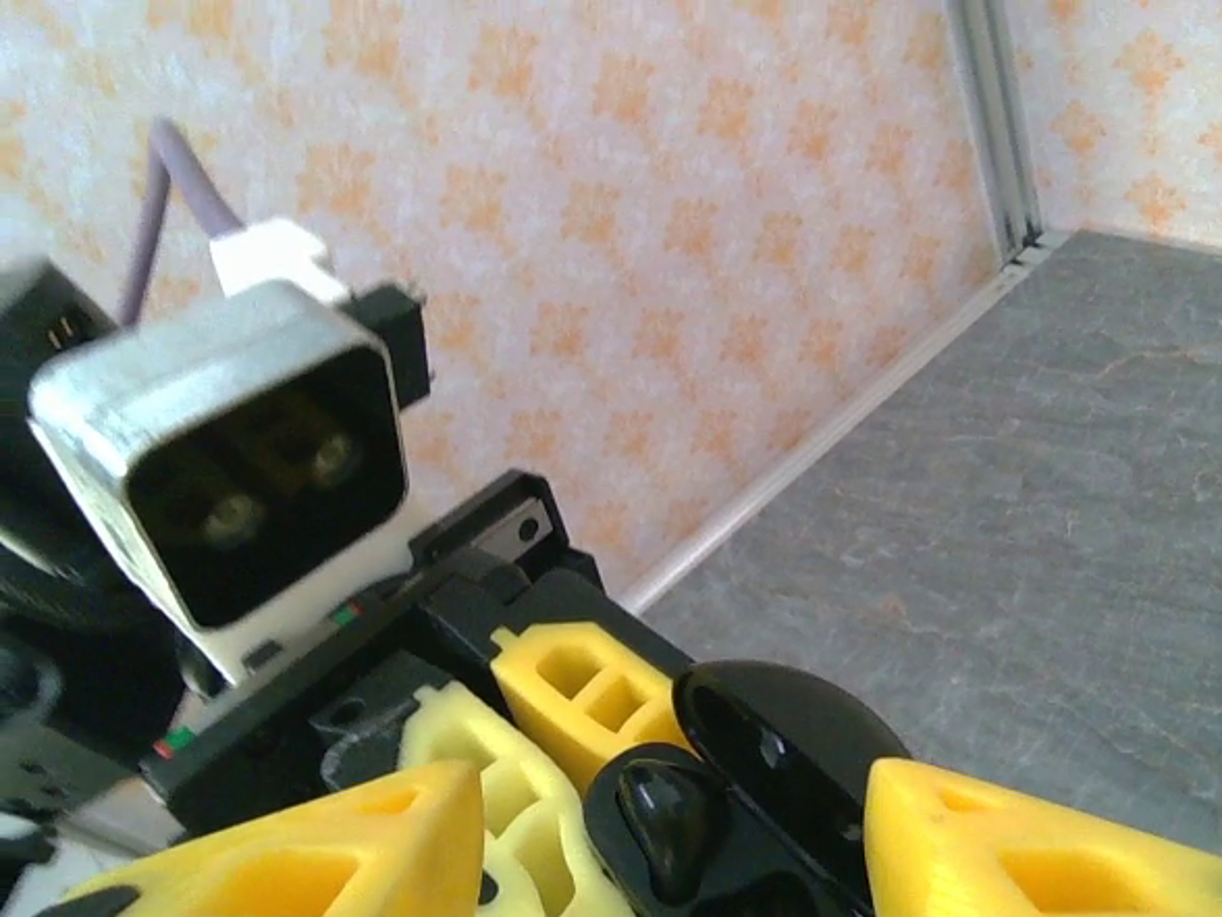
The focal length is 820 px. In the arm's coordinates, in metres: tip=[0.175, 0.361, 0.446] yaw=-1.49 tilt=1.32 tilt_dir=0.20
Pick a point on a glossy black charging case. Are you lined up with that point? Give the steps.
Glossy black charging case: at (732, 847)
Where the gripper would land if lowered straight down: (767, 888)
Error right in the image ≈ -0.004 m
Error up in the image ≈ 0.006 m
Image right, in the arm's axes = (cos(yaw), sin(yaw)) = (cos(-1.49), sin(-1.49)) = (0.081, -0.997)
Image up, in the arm's axes = (-sin(yaw), cos(yaw)) = (0.997, 0.081)
Move = error right · image right + error up · image up = -0.004 · (0.081, -0.997) + 0.006 · (0.997, 0.081) = (0.006, 0.004) m
New position = tip + move = (0.175, 0.361) + (0.006, 0.004) = (0.181, 0.365) m
Length of the move = √(0.006² + 0.004²) = 0.007 m
Lined up (within 0.02 m)? 0.007 < 0.02, so yes
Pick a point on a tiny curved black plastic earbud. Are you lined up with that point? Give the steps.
Tiny curved black plastic earbud: at (672, 805)
Where the gripper would land if lowered straight down: (767, 888)
Error right in the image ≈ -0.008 m
Error up in the image ≈ 0.009 m
Image right, in the arm's axes = (cos(yaw), sin(yaw)) = (cos(-1.49), sin(-1.49)) = (0.081, -0.997)
Image up, in the arm's axes = (-sin(yaw), cos(yaw)) = (0.997, 0.081)
Move = error right · image right + error up · image up = -0.008 · (0.081, -0.997) + 0.009 · (0.997, 0.081) = (0.008, 0.009) m
New position = tip + move = (0.175, 0.361) + (0.008, 0.009) = (0.183, 0.370) m
Length of the move = √(0.008² + 0.009²) = 0.012 m
Lined up (within 0.02 m)? 0.012 < 0.02, so yes
